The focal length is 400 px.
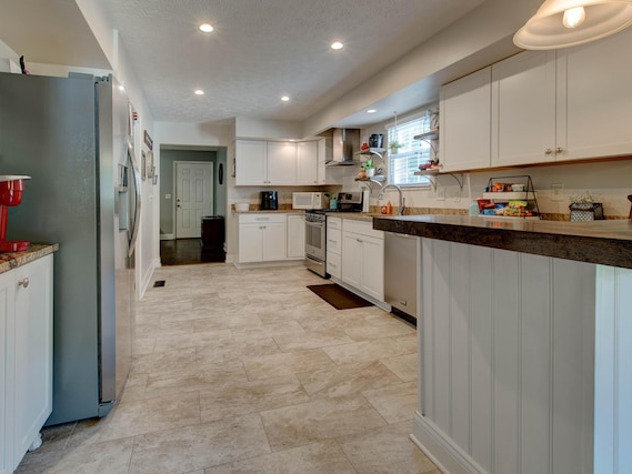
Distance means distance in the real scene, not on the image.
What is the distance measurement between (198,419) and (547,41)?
2.42 meters

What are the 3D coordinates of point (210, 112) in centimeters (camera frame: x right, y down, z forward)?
(-159, -188, 604)

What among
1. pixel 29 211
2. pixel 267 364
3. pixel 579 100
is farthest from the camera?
pixel 267 364

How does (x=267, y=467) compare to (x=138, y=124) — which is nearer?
(x=267, y=467)

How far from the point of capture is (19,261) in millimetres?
1541

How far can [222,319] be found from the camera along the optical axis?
3.75m

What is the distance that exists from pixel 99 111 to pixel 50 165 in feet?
1.13

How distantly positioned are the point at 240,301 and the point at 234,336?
1137mm

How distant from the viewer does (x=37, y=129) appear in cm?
189

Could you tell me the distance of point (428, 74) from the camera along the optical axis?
10.5ft

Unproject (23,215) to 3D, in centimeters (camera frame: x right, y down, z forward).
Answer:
(-138, -10, 191)

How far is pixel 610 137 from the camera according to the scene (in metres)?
2.10

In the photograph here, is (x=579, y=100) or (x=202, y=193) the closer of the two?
(x=579, y=100)

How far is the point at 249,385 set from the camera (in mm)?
2415

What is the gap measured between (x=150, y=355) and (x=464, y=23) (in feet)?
10.7

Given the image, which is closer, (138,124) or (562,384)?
(562,384)

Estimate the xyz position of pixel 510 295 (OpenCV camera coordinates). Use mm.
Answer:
(646, 195, 1303)

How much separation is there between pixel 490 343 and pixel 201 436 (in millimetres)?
1387

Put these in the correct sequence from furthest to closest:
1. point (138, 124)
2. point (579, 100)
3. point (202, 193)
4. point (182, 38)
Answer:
point (202, 193), point (138, 124), point (182, 38), point (579, 100)

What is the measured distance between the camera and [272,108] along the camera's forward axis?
577cm

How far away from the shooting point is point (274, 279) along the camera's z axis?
18.4 feet

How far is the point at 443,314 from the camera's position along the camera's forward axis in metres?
1.64

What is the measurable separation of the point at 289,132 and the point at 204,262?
2675 millimetres
